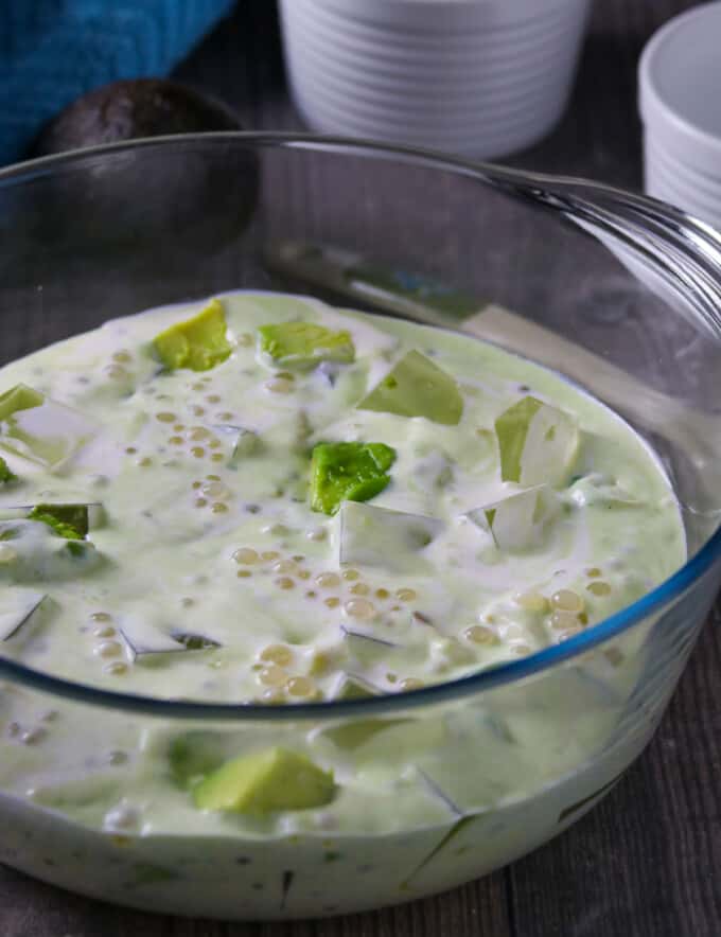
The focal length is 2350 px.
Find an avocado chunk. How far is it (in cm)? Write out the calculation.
Position in the image: (266, 784)
Endpoints: (193, 791), (332, 778)
Size in pixels = √((332 − 193)² + (791 − 778)²) = 140 px
Real size ≈ 3.1 cm
Distance = focal length × real size / size in pixels = 2350 × 3.1 / 140 = 52.0 cm
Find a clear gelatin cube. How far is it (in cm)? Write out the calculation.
Position in the image: (417, 391)
Endpoints: (374, 387), (462, 398)
Size in pixels = √((462 − 374)² + (398 − 387)²) = 89 px
Real size ≈ 2.5 cm
Distance = focal length × real size / size in pixels = 2350 × 2.5 / 89 = 66.0 cm
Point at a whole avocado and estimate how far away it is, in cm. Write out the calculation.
Position in the image: (138, 182)
Endpoints: (0, 225), (257, 157)
Size in pixels = √((257 − 0)² + (225 − 157)²) = 266 px
Real size ≈ 8.1 cm
Distance = focal length × real size / size in pixels = 2350 × 8.1 / 266 = 71.6 cm
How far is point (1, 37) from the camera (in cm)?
81.1
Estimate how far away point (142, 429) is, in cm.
63.8
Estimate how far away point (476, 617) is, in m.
0.578
